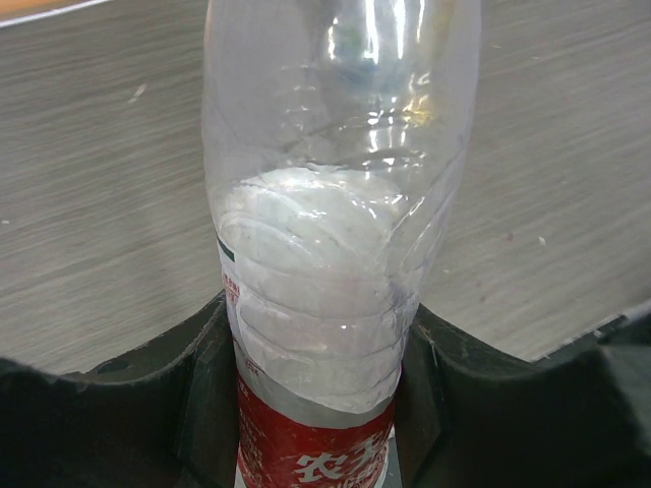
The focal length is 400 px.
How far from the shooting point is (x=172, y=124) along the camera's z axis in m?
0.37

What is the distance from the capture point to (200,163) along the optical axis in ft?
1.20

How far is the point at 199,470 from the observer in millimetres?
88

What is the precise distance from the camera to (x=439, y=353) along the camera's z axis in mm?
84

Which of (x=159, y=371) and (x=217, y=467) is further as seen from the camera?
(x=217, y=467)

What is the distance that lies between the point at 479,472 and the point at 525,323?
13.74 inches

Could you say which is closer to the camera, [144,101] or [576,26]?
[144,101]

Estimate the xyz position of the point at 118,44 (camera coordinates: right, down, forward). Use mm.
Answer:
(-202, -197, 384)

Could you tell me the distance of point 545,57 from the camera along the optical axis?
46.4 cm

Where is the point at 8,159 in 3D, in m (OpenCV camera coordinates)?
(-0.274, -0.075, 0.341)

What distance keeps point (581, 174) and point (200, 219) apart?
15.66 inches

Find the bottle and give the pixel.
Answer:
(326, 305)

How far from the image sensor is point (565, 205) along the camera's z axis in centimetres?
41.5

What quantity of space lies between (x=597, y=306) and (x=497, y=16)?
0.35 metres

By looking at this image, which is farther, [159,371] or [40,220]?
[40,220]

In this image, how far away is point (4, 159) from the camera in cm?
34.0

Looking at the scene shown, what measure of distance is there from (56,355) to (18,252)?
0.09 metres

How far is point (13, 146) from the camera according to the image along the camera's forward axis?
34.4 cm
